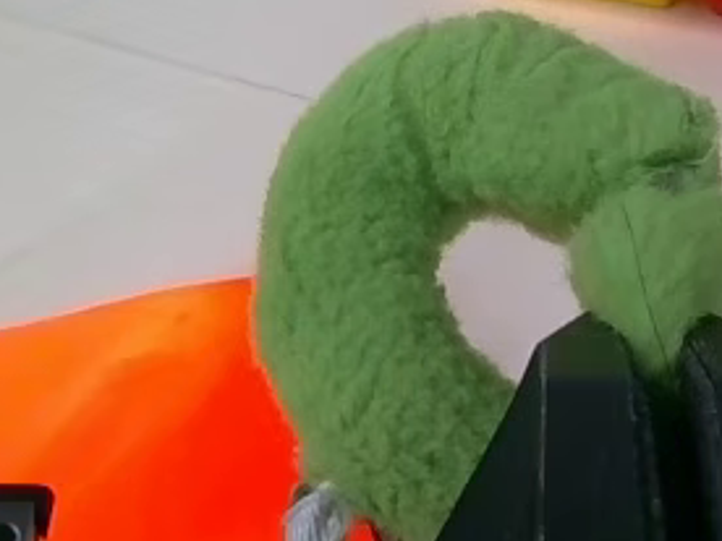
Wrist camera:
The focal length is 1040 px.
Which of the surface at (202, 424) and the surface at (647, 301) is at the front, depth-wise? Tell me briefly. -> The nearer one is the surface at (647, 301).
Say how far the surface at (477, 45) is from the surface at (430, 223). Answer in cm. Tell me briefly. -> Around 2.0 cm.
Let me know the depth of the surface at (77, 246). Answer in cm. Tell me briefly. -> I'd estimate 41.1 cm.
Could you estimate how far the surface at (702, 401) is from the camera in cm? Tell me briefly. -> The depth is 7.6 cm.
